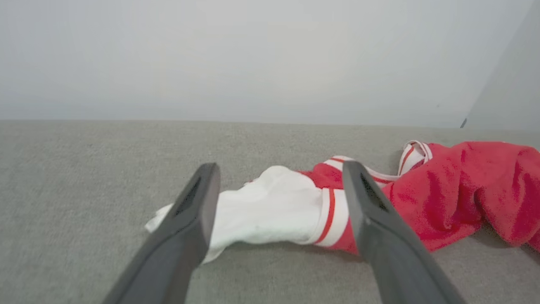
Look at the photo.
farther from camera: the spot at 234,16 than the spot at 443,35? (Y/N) N
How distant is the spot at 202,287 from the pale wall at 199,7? 31.7 centimetres
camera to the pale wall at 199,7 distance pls 37.7 centimetres
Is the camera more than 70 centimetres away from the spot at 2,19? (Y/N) N
